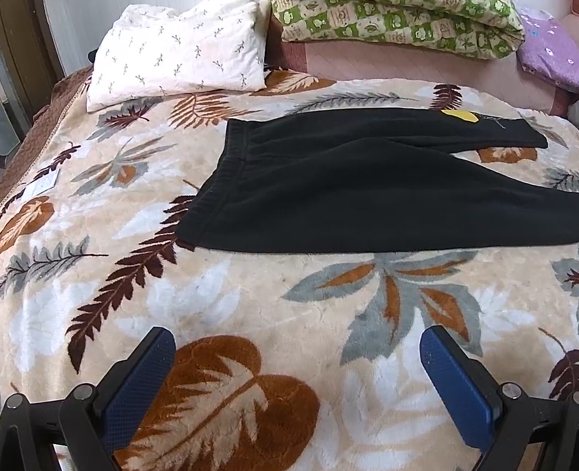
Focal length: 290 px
The camera is separated from the white pillow at (x=179, y=53) by 42.7 centimeters.
The range from the camera to the spot at pixel (x=217, y=299) is 21.2 centimeters.
From the lens, the spot at pixel (x=195, y=32) is about 42.1 centimeters away.
The front-to-back separation from the spot at pixel (x=260, y=446) back to the leaf-patterned blanket at (x=263, y=312) is 6.5 centimeters.
Along the camera's viewing axis, the spot at pixel (x=437, y=218) is 25.0 centimeters out.
In camera coordinates, the spot at pixel (x=148, y=434) has a depth of 13.7 centimeters.
